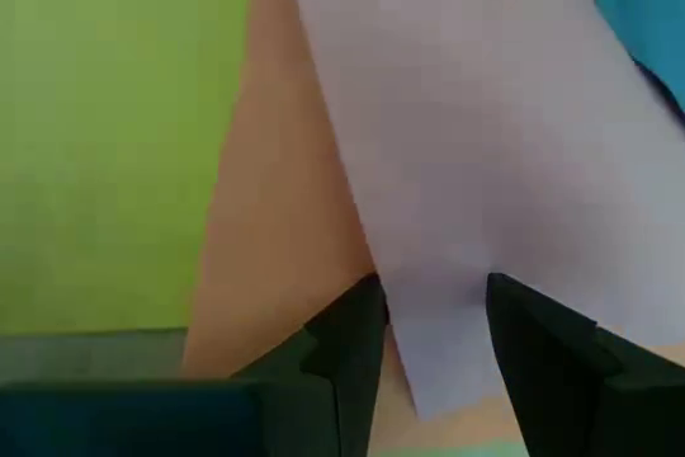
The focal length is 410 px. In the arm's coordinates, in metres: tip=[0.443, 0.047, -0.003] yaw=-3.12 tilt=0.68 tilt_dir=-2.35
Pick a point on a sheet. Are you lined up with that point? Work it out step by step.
Sheet: at (532, 175)
Going straight down, the gripper lands at: (428, 298)
Error right in the picture ≈ 0.039 m
Error up in the picture ≈ 0.039 m
Picture right, in the arm's axes = (cos(yaw), sin(yaw)) = (cos(-3.12), sin(-3.12)) = (-1.000, -0.022)
Picture up, in the arm's axes = (-sin(yaw), cos(yaw)) = (0.022, -1.000)
Move = error right × picture right + error up × picture up = 0.039 × (-1.000, -0.022) + 0.039 × (0.022, -1.000) = (-0.038, -0.040) m
Goal = tip + move = (0.443, 0.047) + (-0.038, -0.040) = (0.405, 0.007) m
Distance to move = √((-0.038)² + (-0.040)²) = 0.055 m
Lined up (within 0.02 m)? 0.055 ≥ 0.02, so no
